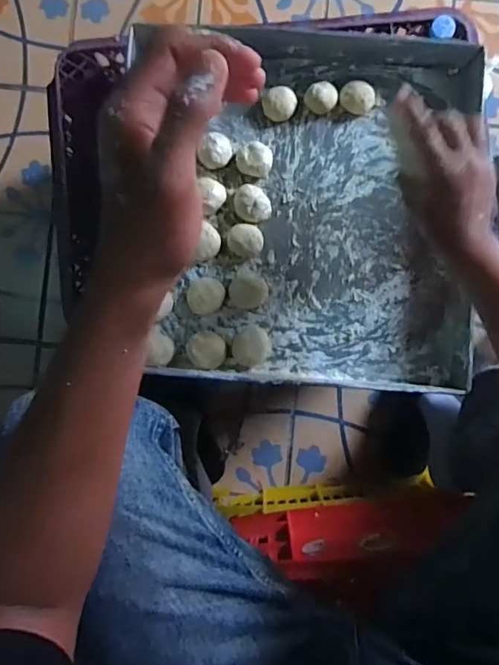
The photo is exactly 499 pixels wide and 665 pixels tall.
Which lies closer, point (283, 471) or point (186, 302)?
point (186, 302)

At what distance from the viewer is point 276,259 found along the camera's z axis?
659mm

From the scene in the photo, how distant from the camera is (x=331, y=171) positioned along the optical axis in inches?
25.87

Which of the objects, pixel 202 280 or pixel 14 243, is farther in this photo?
pixel 14 243

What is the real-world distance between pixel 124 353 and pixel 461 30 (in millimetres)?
673

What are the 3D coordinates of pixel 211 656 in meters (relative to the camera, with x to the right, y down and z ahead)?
(-0.032, 0.279, 0.436)

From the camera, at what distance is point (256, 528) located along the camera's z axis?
2.382 feet

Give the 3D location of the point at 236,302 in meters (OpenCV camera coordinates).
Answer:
(-0.016, -0.042, 0.656)

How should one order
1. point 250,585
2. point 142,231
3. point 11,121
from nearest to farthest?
point 142,231 < point 250,585 < point 11,121

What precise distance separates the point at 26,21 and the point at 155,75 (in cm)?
93.0

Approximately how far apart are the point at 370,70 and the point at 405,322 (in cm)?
34.9

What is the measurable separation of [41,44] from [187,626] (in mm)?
1026

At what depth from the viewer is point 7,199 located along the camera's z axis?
95.4cm

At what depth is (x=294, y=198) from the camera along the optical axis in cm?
65.9

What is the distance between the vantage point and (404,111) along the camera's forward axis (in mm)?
483

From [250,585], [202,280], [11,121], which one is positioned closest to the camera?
[250,585]

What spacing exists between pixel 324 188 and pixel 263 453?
1.723 ft

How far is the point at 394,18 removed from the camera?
2.185ft

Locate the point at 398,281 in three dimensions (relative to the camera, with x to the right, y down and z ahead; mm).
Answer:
(201, -70, 653)

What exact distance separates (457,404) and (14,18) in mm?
1086

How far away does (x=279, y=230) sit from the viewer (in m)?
0.659

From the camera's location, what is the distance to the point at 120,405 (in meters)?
0.311
